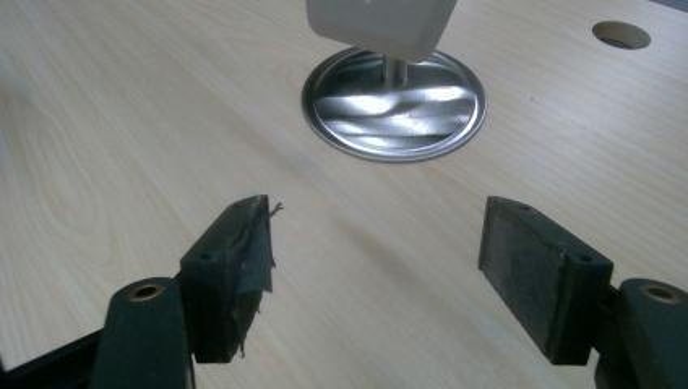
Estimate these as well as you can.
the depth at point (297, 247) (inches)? 8.4 inches
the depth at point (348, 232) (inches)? 8.6 inches
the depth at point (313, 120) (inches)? 10.6 inches
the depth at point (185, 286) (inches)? 2.6 inches
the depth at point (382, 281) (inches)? 7.9 inches
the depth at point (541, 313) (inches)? 3.0 inches
